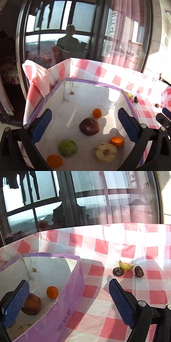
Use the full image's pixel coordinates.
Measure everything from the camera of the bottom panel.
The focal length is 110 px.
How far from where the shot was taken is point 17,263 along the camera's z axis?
35.5 cm

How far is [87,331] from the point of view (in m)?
0.214

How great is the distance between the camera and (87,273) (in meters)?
0.435

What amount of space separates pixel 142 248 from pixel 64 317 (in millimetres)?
372

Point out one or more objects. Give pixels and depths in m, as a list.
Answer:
- checked cloth (150,294): 0.282 m
- purple-rimmed box (69,290): 0.221 m

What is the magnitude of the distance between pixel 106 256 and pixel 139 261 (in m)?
0.140

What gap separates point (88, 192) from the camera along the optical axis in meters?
0.522

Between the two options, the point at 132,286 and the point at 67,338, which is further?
the point at 132,286

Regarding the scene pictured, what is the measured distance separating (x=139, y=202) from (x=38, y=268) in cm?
67.1

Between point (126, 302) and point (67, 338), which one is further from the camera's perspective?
point (67, 338)

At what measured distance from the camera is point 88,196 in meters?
0.535

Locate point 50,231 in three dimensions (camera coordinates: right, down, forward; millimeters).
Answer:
(-158, -111, 482)

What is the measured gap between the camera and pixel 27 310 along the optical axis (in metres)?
0.236

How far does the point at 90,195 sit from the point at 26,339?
0.624m

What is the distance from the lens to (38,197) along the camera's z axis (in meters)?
0.539

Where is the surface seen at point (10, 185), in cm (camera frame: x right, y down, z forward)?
(-46.9, -46.1, 48.9)

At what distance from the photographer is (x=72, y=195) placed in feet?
1.571

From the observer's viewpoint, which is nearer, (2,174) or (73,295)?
(73,295)
